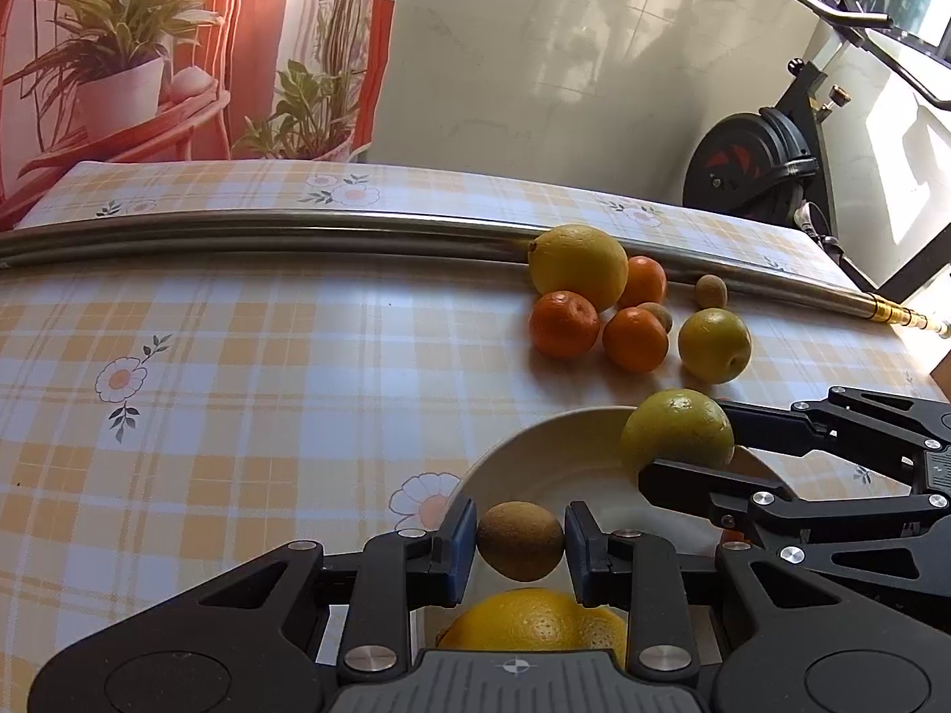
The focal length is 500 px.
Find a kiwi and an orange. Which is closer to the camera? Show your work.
Kiwi: pixel (517, 536), depth ≈ 12.8 cm
Orange: pixel (565, 325), depth ≈ 26.2 cm
Depths: 12.8 < 26.2
Closer to the camera: kiwi
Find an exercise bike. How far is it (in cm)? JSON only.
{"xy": [758, 166], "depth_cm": 107.4}
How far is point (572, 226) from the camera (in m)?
0.29
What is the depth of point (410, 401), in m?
0.24
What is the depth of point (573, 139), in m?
1.35
